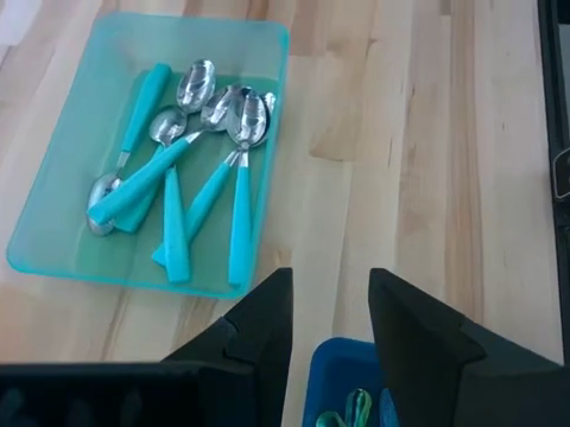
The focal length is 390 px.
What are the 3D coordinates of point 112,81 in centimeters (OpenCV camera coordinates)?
(-18.1, -13.9, 40.7)

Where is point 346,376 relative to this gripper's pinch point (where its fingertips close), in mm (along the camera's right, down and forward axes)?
(35, 108, 189)

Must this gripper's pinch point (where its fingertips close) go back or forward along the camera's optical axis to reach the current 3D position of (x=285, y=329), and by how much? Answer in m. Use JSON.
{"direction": "back", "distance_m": 0.025}

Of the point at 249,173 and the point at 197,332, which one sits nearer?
the point at 197,332

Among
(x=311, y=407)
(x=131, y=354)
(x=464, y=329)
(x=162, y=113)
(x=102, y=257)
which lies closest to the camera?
(x=464, y=329)

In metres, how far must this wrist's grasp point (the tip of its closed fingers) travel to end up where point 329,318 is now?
0.224

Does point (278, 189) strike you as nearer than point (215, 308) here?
No

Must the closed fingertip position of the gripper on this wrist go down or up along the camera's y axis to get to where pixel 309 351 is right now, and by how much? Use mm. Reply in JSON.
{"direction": "down", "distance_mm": 93}

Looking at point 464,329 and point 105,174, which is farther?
point 105,174

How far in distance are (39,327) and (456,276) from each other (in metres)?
0.362

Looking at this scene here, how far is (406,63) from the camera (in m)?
0.408

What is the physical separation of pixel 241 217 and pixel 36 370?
30.7 cm

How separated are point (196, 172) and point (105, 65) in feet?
0.467

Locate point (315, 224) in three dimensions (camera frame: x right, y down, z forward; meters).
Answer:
(0.028, 0.010, 0.351)

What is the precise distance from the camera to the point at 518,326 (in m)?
0.308

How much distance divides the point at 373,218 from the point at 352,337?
106 millimetres

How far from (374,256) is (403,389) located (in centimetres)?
26.2

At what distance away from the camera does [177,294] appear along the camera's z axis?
33.7 cm

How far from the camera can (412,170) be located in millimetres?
364

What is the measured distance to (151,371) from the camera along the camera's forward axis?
3.5 cm

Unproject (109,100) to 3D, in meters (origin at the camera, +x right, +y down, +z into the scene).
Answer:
(-0.184, -0.119, 0.409)

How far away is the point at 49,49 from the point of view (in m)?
0.447

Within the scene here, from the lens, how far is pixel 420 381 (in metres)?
0.071

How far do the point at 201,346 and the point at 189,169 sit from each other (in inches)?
12.99

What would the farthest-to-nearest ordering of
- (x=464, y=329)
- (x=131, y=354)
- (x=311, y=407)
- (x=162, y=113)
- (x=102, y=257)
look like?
(x=162, y=113), (x=102, y=257), (x=131, y=354), (x=311, y=407), (x=464, y=329)

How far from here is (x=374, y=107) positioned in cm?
39.1

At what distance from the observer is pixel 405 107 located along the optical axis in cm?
38.9
